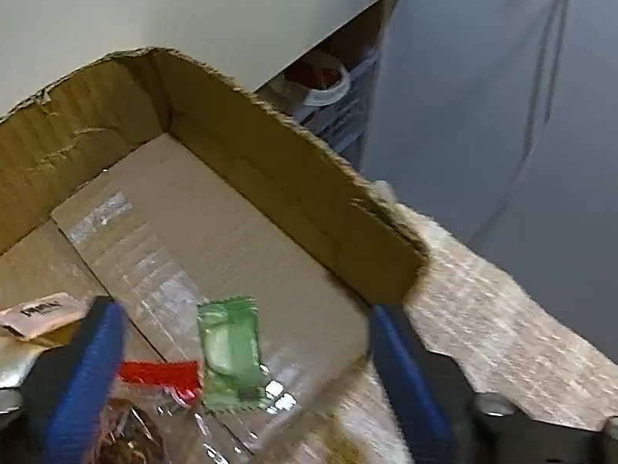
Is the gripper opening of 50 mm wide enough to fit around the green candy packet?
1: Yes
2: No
1: Yes
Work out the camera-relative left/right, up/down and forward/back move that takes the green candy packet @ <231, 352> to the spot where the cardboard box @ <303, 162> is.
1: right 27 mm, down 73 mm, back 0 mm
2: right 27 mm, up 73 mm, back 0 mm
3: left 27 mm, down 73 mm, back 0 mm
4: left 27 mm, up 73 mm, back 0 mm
2: right 27 mm, up 73 mm, back 0 mm
